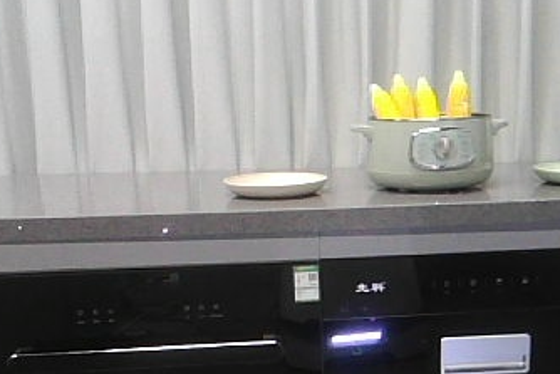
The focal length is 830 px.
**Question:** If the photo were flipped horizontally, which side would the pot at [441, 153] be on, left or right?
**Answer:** left

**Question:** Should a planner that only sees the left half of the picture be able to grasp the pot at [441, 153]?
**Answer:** no

